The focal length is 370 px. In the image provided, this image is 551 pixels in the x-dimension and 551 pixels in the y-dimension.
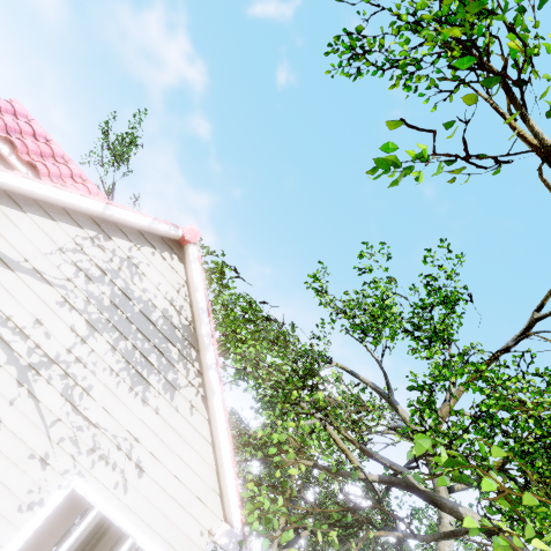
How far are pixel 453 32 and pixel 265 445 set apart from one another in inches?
743

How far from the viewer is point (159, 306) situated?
6.44m

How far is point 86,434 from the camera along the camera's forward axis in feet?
17.4

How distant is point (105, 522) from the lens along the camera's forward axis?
844 centimetres

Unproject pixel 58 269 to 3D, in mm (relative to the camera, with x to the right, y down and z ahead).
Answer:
(-3497, -87, 5631)

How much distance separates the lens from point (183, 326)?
21.7 feet

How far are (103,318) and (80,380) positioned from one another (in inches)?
40.5

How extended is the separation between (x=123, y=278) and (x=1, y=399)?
2.46 metres

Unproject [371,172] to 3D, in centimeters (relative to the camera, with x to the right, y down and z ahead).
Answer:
(92, -100, 375)

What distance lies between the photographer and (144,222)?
6.38 metres

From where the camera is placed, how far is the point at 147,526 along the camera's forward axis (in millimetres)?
5502

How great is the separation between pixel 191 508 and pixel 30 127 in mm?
7566

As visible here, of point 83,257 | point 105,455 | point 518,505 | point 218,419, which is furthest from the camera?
point 218,419

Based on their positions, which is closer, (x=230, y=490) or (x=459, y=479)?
(x=459, y=479)

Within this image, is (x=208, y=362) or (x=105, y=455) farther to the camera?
(x=208, y=362)

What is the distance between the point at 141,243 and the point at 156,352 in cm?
199

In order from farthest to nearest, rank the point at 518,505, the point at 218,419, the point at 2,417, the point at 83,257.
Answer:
1. the point at 218,419
2. the point at 83,257
3. the point at 2,417
4. the point at 518,505

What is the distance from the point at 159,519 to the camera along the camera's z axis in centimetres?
562

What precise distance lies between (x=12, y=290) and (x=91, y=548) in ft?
22.1

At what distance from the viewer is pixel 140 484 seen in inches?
219

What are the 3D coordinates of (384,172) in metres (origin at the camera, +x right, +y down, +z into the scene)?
(1.05, -1.01, 3.80)

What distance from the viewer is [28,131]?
668cm
